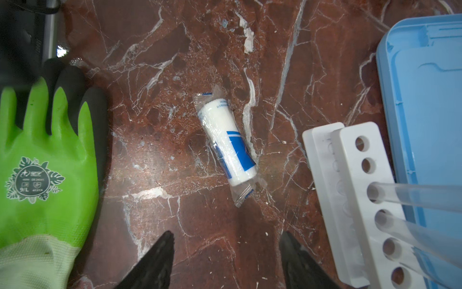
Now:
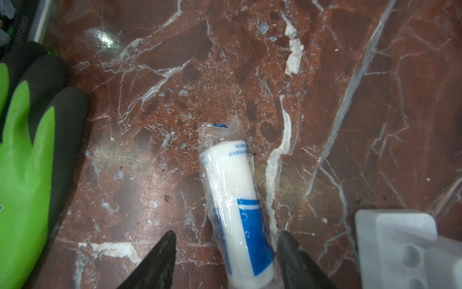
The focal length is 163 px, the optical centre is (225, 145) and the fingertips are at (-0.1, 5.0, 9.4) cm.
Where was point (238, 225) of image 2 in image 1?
[230, 147]
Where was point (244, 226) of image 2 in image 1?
[233, 146]
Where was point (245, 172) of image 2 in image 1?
[228, 116]
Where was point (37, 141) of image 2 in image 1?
[80, 127]
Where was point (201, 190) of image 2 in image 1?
[202, 141]
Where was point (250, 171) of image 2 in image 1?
[231, 116]
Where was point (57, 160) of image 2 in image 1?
[96, 139]
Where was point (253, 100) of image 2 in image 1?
[226, 74]
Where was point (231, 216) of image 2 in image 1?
[225, 143]
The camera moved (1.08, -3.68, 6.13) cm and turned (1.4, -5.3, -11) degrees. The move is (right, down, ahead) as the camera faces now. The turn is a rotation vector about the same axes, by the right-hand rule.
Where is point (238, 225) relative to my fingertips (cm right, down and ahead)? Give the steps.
Same point in image 1: (230, 147)
Lens distortion: small
Without the rotation = (230, 147) rotated by (-1.4, 5.3, 11) degrees = (244, 153)
Parallax in y = 153 − 225 = -72 px
Pixels from centre = 153 − 145 = 8 px
Depth = (focal length × move down − pixels from centre × move ahead) / parallax = (163 × (-3.68) − 8 × 6.13) / (-72) = (-599.84 − 49.04) / (-72) = -648.88 / (-72) = 9.0 cm
Right of the camera ≈ 0.8 cm
Down from the camera ≈ 4.2 cm
From the fingertips = (right, down, depth) − fingertips = (0.8, 4.2, 9.0) − (-0.1, 5.0, 9.4) = (0.9, -0.8, -0.4) cm
Between the fingers? yes
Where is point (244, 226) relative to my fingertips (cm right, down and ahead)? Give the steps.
Same point in image 1: (233, 146)
Lens distortion: small
Without the rotation = (233, 146) rotated by (-1.4, 5.3, 11) degrees = (247, 153)
Parallax in y = 153 − 226 = -73 px
Pixels from centre = 153 − 145 = 8 px
Depth = (focal length × move down − pixels from centre × move ahead) / parallax = (163 × (-3.68) − 8 × 6.13) / (-73) = (-599.84 − 49.04) / (-73) = -648.88 / (-73) = 8.9 cm
Right of the camera ≈ 1.0 cm
Down from the camera ≈ 4.1 cm
From the fingertips = (right, down, depth) − fingertips = (1.0, 4.1, 8.9) − (-0.1, 5.0, 9.4) = (1.1, -0.9, -0.5) cm
Between the fingers? maybe
